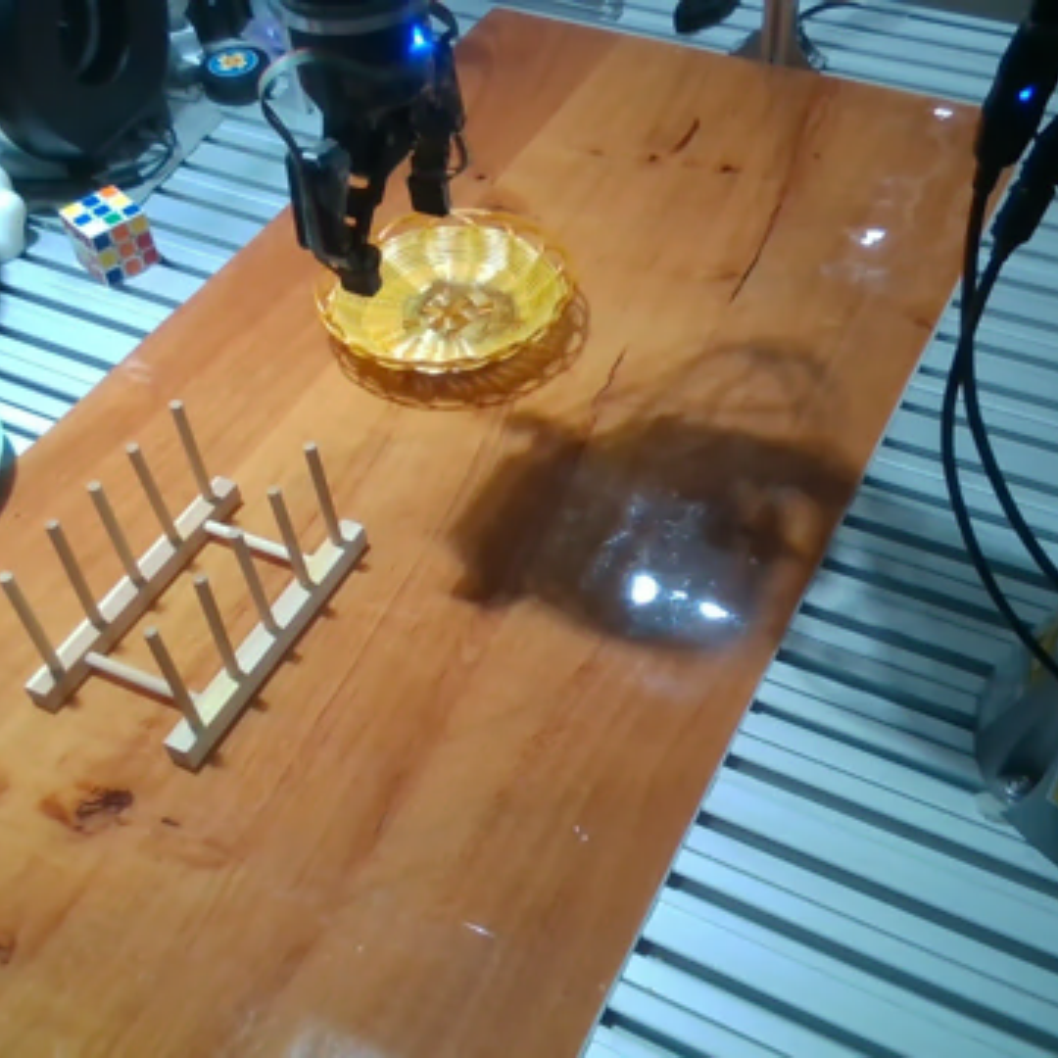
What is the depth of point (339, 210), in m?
0.74
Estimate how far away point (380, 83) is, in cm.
71.1
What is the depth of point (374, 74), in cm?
70.7
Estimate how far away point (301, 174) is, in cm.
72.6
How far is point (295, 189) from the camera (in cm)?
73.4
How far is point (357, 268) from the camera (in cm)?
78.5
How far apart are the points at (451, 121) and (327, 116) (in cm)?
11.3
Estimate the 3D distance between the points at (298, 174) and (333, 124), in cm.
3.4
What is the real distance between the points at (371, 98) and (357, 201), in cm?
6.4
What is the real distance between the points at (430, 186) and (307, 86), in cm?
13.1
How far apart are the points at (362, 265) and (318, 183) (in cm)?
7.2
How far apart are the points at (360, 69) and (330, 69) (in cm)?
1.6
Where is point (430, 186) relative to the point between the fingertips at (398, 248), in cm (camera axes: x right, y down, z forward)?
1.9, -4.1, 1.0
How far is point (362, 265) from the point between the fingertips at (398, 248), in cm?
5.4
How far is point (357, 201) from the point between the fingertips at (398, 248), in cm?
7.5
